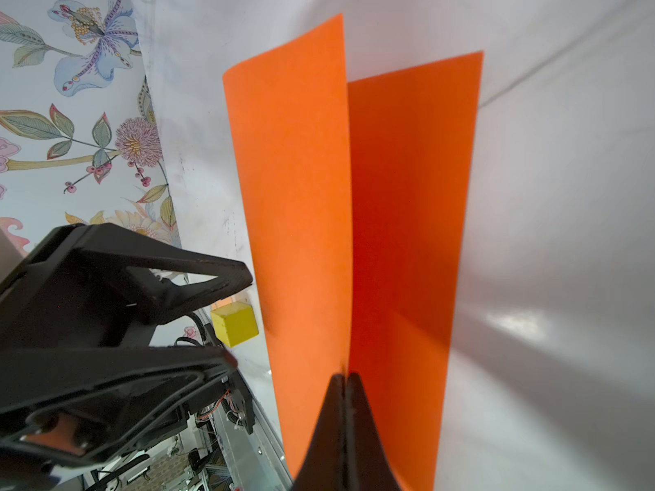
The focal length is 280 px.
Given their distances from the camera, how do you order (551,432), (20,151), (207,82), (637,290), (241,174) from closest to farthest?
(637,290) → (551,432) → (241,174) → (207,82) → (20,151)

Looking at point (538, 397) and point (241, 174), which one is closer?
point (538, 397)

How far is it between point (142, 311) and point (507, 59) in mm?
206

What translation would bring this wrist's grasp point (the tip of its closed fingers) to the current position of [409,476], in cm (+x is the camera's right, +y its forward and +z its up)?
(3.5, 3.6, -5.6)

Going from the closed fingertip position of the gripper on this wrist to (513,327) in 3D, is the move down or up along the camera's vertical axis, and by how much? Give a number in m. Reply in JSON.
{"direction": "up", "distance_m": 0.024}

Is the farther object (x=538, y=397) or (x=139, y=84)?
(x=139, y=84)

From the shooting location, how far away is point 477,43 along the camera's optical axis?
6.7cm

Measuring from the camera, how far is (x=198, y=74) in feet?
0.85

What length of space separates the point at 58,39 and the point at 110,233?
0.57 meters

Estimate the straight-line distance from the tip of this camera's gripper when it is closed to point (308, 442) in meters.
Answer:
0.05

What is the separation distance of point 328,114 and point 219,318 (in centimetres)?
25.8

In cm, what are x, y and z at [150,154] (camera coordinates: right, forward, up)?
(-37.2, 59.1, 18.0)

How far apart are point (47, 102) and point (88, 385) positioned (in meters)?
0.62

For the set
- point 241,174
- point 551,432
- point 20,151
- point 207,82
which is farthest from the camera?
point 20,151

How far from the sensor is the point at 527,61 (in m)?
0.06

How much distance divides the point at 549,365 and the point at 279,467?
366 mm

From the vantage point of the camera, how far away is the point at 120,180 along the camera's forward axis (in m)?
0.58

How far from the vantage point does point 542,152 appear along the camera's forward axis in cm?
6.2

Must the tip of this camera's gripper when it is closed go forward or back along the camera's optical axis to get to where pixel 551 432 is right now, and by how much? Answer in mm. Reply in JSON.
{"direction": "back", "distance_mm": 19}

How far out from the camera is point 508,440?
0.09 meters

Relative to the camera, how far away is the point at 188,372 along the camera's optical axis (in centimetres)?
11.6

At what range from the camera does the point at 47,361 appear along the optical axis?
105mm

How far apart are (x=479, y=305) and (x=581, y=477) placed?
48 mm

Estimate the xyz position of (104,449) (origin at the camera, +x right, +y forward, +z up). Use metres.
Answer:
(-0.097, 0.130, -0.083)

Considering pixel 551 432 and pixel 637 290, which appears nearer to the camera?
pixel 637 290

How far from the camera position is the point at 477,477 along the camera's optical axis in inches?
4.06

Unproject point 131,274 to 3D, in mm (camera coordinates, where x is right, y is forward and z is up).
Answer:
(-104, 154, -14)
